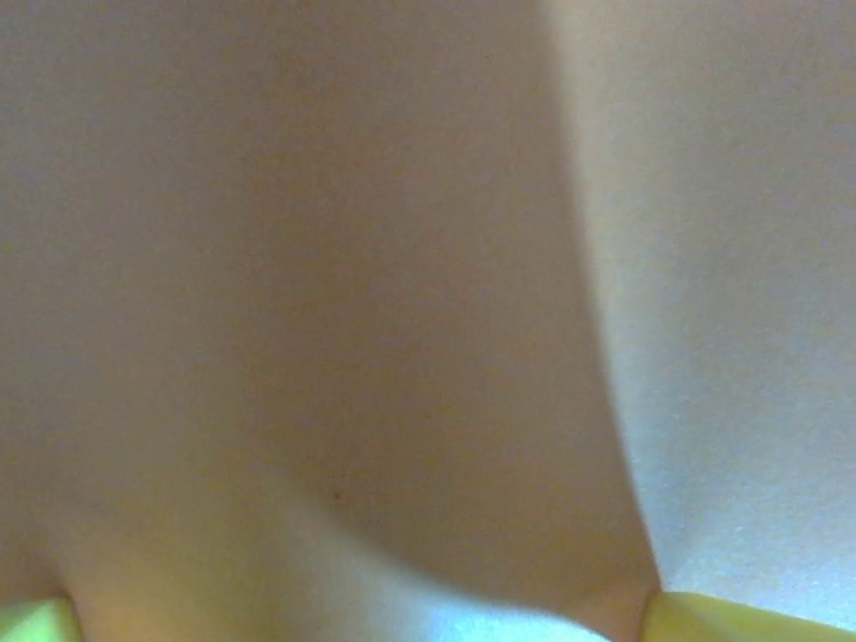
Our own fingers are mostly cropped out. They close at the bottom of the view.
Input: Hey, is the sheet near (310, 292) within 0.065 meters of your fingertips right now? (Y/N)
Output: Y
